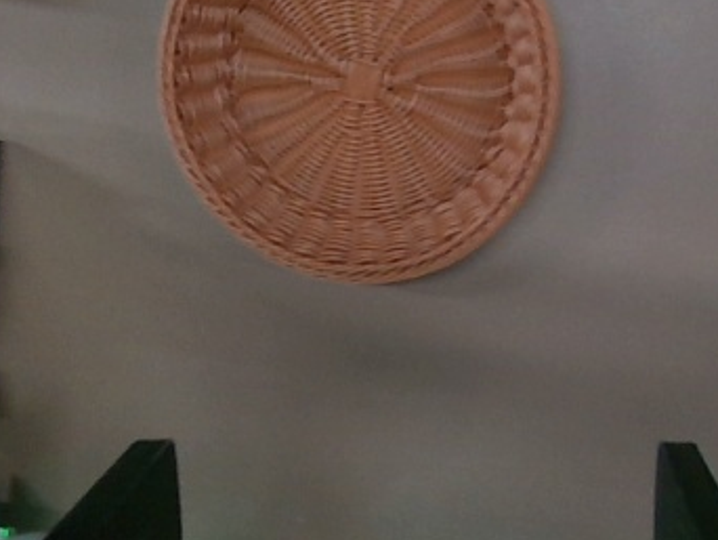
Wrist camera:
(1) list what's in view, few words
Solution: round woven basket, grey surface, two dark gripper fingers
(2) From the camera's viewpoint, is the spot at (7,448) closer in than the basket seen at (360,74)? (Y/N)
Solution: N
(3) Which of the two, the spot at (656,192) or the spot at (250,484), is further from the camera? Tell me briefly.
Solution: I think the spot at (250,484).
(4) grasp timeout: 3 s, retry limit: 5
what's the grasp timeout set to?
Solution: The grasp timeout is 3 s.
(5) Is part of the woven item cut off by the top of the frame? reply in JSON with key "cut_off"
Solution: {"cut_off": true}
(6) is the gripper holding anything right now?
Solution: No, there's nothing between the fingers.
